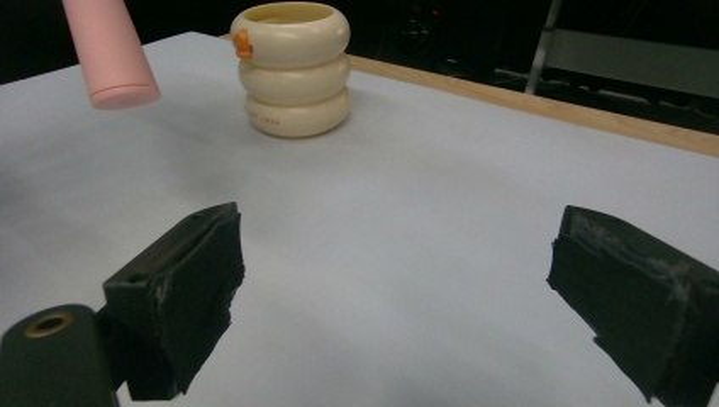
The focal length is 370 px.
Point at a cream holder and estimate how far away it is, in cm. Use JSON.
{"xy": [290, 36], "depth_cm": 28.4}
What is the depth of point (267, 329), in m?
0.195
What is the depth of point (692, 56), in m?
1.268
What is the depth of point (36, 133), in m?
0.357
